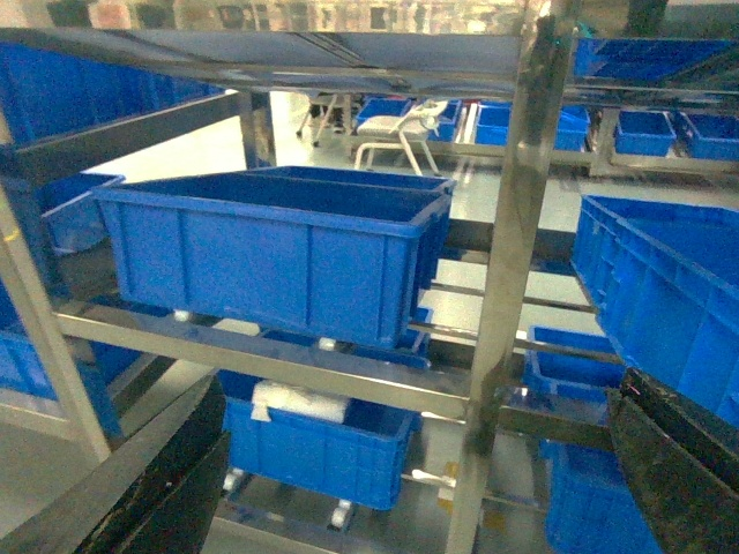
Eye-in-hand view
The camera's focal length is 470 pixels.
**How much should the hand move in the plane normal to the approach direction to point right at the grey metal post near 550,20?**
Right by 12.0cm / up by 6.5cm

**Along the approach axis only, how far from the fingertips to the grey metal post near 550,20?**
32.3cm

